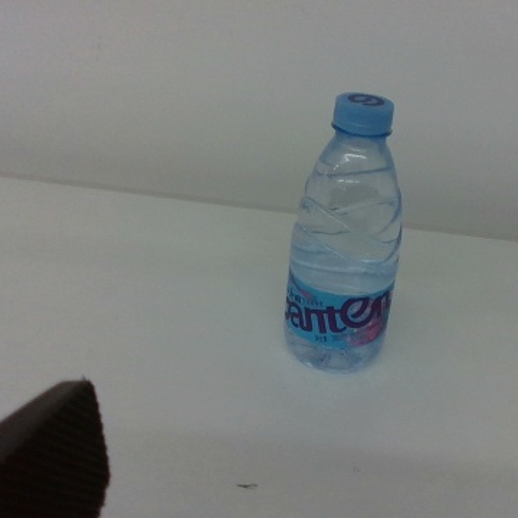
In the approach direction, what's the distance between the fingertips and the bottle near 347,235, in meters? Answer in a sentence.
Along the gripper's pointing direction, the bottle near 347,235 lies ahead of the fingertips by 0.228 meters.
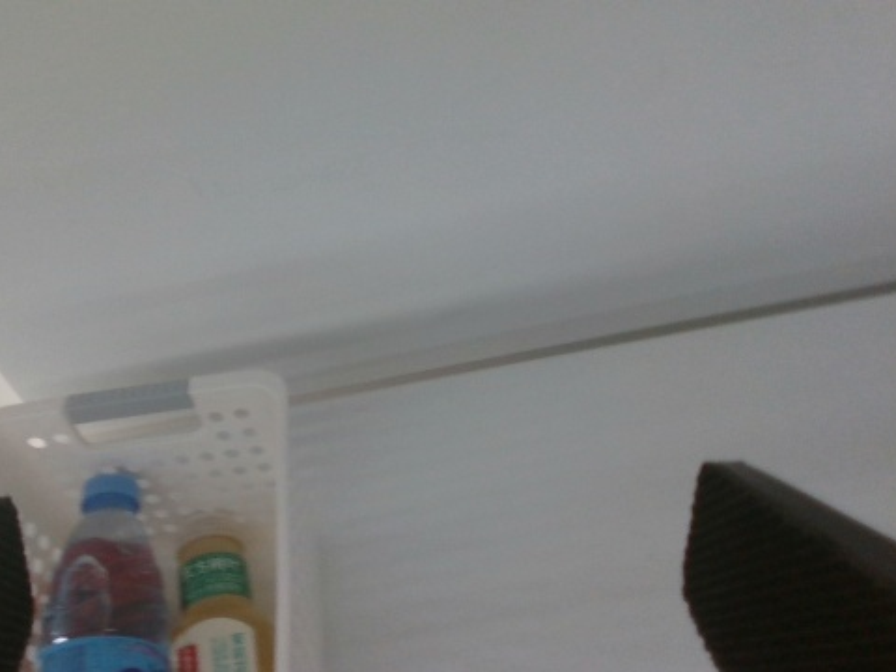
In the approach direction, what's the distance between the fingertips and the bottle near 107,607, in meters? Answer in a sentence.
Along the gripper's pointing direction, the bottle near 107,607 lies ahead of the fingertips by 0.239 meters.
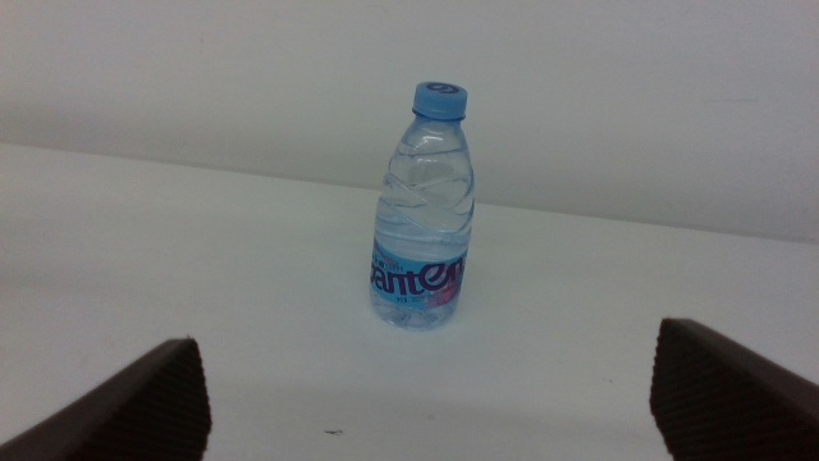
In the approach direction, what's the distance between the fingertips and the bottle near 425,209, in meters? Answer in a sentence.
Along the gripper's pointing direction, the bottle near 425,209 lies ahead of the fingertips by 0.229 meters.
